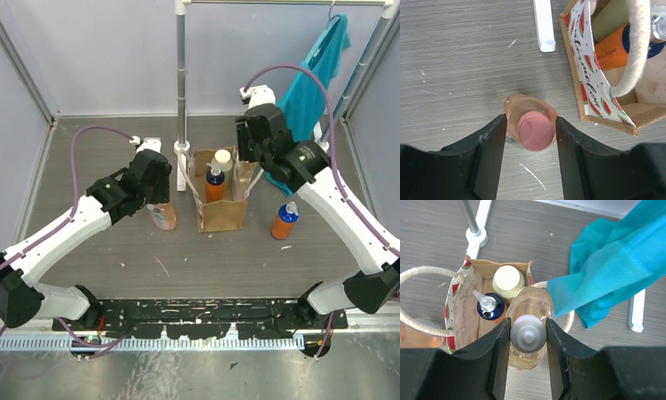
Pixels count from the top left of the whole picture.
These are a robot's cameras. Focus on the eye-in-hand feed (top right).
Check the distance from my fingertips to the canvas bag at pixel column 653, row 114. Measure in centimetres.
~16.1 centimetres
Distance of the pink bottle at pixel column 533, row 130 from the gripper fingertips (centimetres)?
~2.1 centimetres
